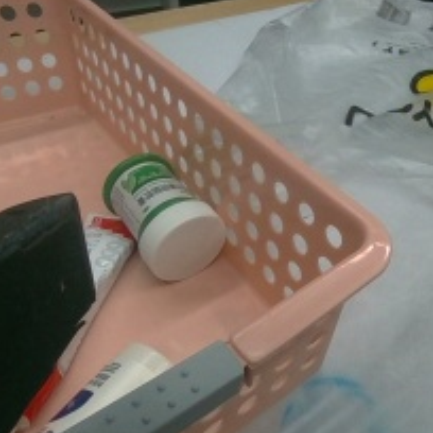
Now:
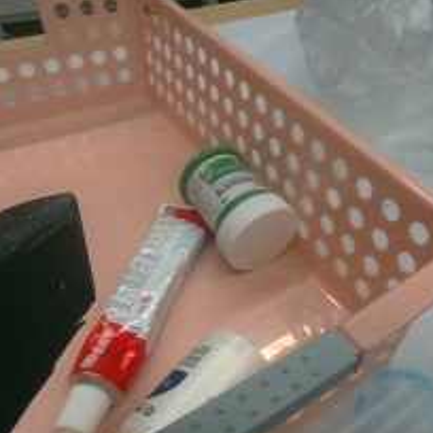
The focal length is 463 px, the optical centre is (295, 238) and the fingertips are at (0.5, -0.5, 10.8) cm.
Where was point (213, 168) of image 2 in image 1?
[135, 177]
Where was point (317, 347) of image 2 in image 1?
[200, 361]
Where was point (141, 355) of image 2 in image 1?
[57, 376]
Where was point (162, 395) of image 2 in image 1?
[63, 418]
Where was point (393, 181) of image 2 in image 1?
[306, 184]
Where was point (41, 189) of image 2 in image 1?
out of view
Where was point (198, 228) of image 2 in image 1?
[124, 238]
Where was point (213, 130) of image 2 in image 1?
[143, 137]
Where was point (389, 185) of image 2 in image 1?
[303, 188]
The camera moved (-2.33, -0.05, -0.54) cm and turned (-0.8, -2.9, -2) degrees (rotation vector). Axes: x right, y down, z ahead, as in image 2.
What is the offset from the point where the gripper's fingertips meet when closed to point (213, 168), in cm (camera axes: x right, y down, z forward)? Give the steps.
Same point in image 1: (135, 177)
Lens distortion: small
Without the rotation = (135, 177) rotated by (0.8, 2.9, 2) degrees = (163, 166)
Parallax in x = 163 - 213 = -50 px
Pixels from centre = 163 - 295 = -132 px
Depth = (focal length · move right - pixels from centre · move ahead) / parallax = (463 · (-2.33) - (-132) · (-0.54)) / (-50) = (-1078.79 - 71.28) / (-50) = -1150.07 / (-50) = 23.0 cm
Right of the camera = (x - centre x) · depth / focal length = (213 - 295) · 23.0 / 463 = -4.1 cm
Down from the camera = (y - centre y) · depth / focal length = (168 - 238) · 23.0 / 463 = -3.5 cm
Offset = (right, down, depth) - fingertips = (-4.1, -3.5, 23.0) - (0.5, -0.5, 10.8) = (-4.6, -3.0, 12.2) cm
If I closed now, would that point be between the fingertips? no
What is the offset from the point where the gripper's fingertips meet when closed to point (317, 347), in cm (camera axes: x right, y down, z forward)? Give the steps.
Same point in image 1: (200, 361)
Lens distortion: small
Without the rotation = (200, 361) rotated by (0.8, 2.9, 2) degrees = (220, 350)
Parallax in x = 220 - 317 = -97 px
Pixels from centre = 220 - 295 = -75 px
Depth = (focal length · move right - pixels from centre · move ahead) / parallax = (463 · (-2.33) - (-75) · (-0.54)) / (-97) = (-1078.79 - 40.5) / (-97) = -1119.29 / (-97) = 11.5 cm
Right of the camera = (x - centre x) · depth / focal length = (317 - 295) · 11.5 / 463 = 0.5 cm
Down from the camera = (y - centre y) · depth / focal length = (347 - 238) · 11.5 / 463 = 2.7 cm
Offset = (right, down, depth) - fingertips = (0.5, 2.7, 11.5) - (0.5, -0.5, 10.8) = (0.0, 3.2, 0.7) cm
If I closed now, would that point be between the fingertips? no
